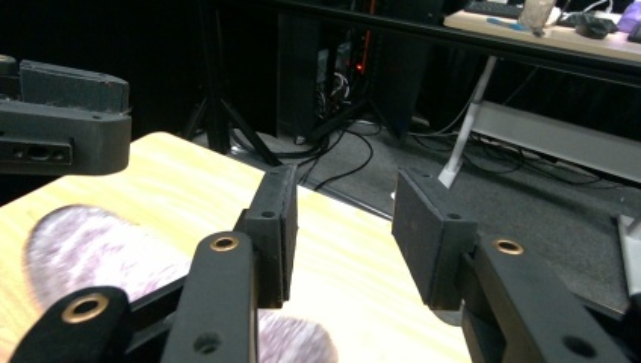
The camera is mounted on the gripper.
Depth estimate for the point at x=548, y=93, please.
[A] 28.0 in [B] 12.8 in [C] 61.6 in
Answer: [C] 61.6 in
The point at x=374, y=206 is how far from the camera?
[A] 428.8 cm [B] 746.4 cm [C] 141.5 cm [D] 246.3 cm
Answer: [C] 141.5 cm
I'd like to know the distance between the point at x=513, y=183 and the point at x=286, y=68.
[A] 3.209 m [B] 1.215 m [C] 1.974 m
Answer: [B] 1.215 m
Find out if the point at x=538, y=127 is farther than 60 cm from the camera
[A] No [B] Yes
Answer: [B] Yes
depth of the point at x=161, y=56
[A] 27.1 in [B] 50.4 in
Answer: [B] 50.4 in
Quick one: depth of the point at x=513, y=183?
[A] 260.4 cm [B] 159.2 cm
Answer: [B] 159.2 cm
